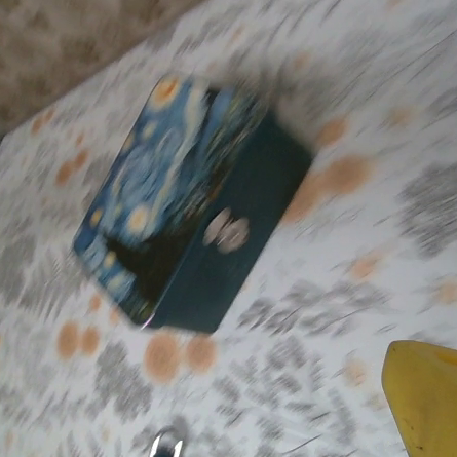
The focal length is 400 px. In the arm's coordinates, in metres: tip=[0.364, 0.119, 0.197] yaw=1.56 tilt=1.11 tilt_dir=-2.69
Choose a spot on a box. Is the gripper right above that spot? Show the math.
Box: at (176, 200)
Where the gripper would land: (413, 393)
Error right in the picture ≈ -0.096 m
Error up in the picture ≈ 0.125 m
Picture right, in the arm's axes = (cos(yaw), sin(yaw)) = (cos(1.56), sin(1.56)) = (0.011, 1.000)
Picture up, in the arm's axes = (-sin(yaw), cos(yaw)) = (-1.000, 0.011)
Move = error right × picture right + error up × picture up = -0.096 × (0.011, 1.000) + 0.125 × (-1.000, 0.011) = (-0.126, -0.095) m
Goal = tip + move = (0.364, 0.119) + (-0.126, -0.095) = (0.238, 0.024) m
Length of the move = √((-0.126)² + (-0.095)²) = 0.158 m
Lined up (within 0.02 m)? 0.158 ≥ 0.02, so no
